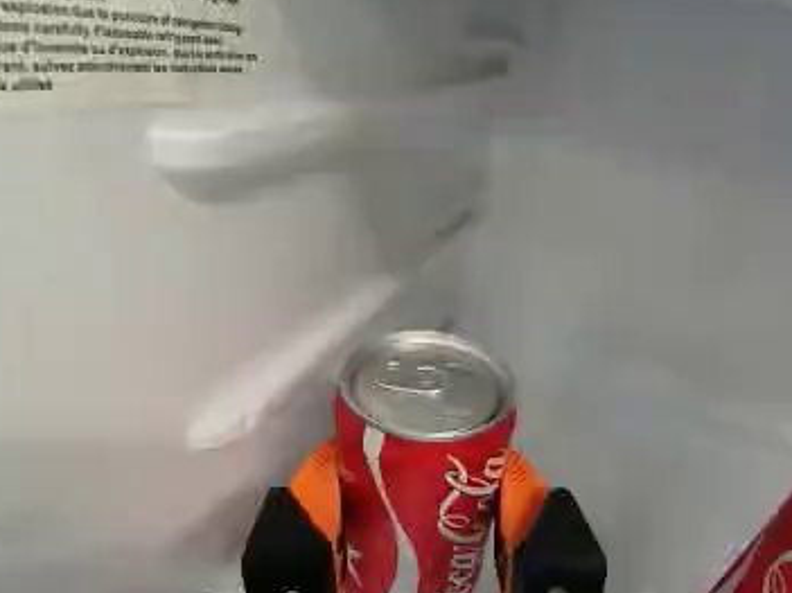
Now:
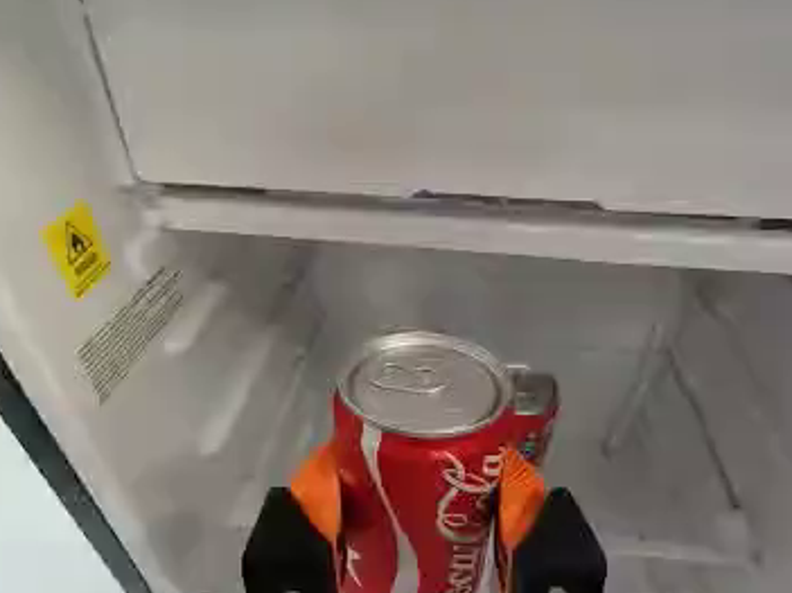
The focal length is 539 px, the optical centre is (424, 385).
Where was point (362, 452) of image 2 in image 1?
moved
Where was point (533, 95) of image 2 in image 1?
out of view
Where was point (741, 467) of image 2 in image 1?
out of view
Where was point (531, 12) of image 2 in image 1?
out of view
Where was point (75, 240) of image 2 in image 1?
out of view
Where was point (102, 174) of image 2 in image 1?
out of view
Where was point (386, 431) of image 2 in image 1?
moved
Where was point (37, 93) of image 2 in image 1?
out of view
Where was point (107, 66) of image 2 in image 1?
out of view
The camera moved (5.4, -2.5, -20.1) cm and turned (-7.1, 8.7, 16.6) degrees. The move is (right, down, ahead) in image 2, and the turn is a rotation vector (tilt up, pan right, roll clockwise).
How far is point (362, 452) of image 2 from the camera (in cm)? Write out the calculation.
In image 1: it moved, so can't triangulate
Depth ≈ 16.3 cm
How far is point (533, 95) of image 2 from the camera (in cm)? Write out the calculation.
In image 1: out of view, so can't triangulate
Depth ≈ 20.6 cm
